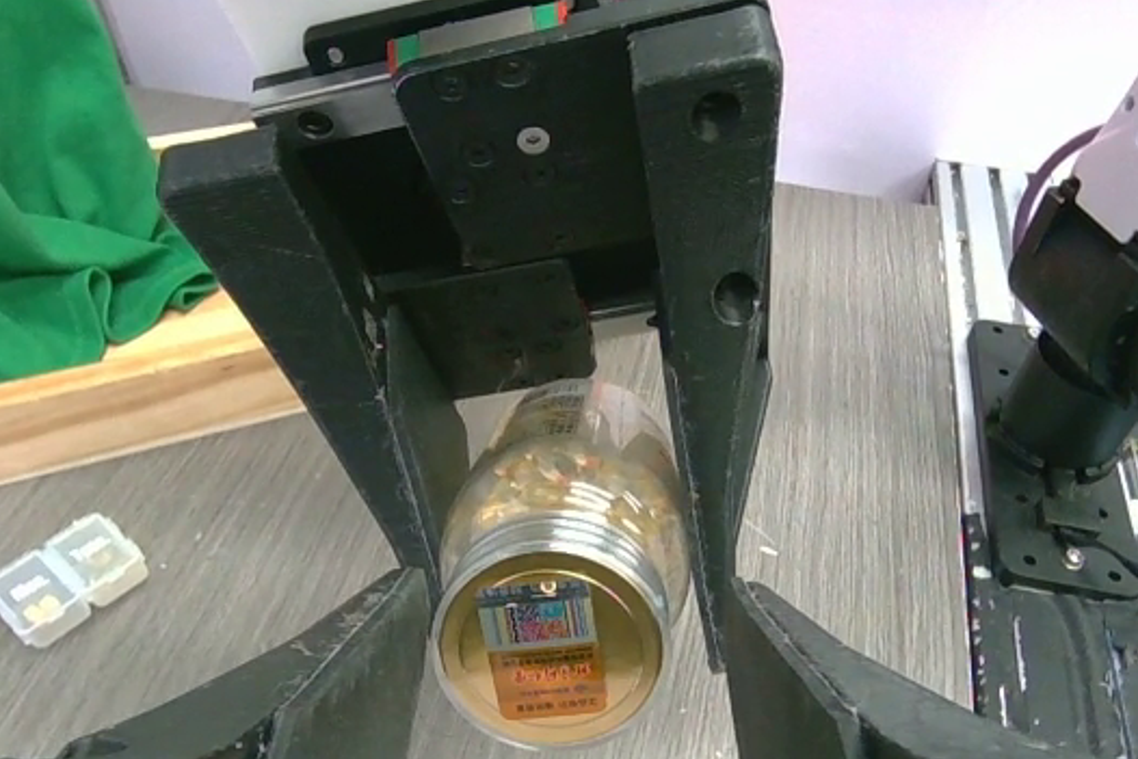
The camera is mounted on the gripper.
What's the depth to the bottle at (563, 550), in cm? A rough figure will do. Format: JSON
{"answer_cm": 13}

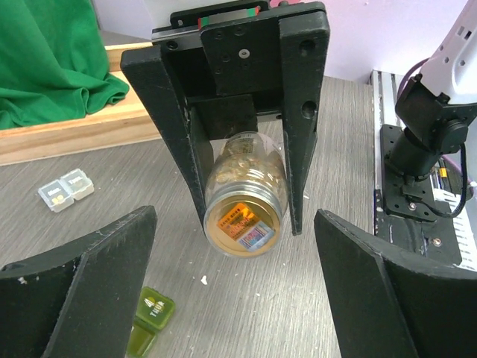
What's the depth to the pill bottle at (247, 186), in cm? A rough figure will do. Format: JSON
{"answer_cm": 15}

